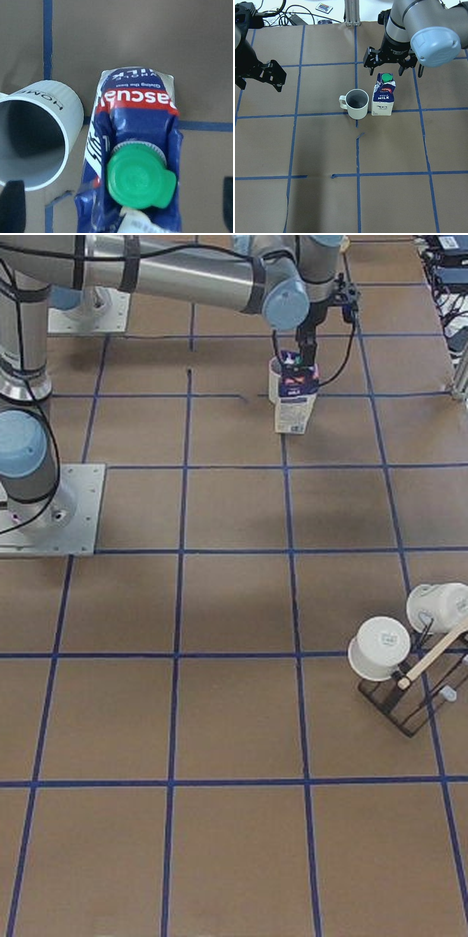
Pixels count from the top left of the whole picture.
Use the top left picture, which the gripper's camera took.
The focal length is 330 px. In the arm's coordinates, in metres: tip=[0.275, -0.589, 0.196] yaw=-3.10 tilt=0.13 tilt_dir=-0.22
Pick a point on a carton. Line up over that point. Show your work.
Carton: at (135, 160)
Going straight down, the gripper lands at: (122, 182)
Gap right in the image: about 0.006 m
Gap up in the image: about 0.011 m
Image right, in the arm's axes = (cos(yaw), sin(yaw)) = (cos(-3.10), sin(-3.10)) = (-0.999, -0.042)
Image up, in the arm's axes = (-sin(yaw), cos(yaw)) = (0.042, -0.999)
Move = gap right * image right + gap up * image up = 0.006 * (-0.999, -0.042) + 0.011 * (0.042, -0.999) = (-0.006, -0.011) m
Goal = tip + move = (0.275, -0.589) + (-0.006, -0.011) = (0.269, -0.600) m
Length of the move = sqrt((-0.006)^2 + (-0.011)^2) = 0.013 m
Lined up to begin with (within 0.02 m)? 0.013 < 0.02, so yes
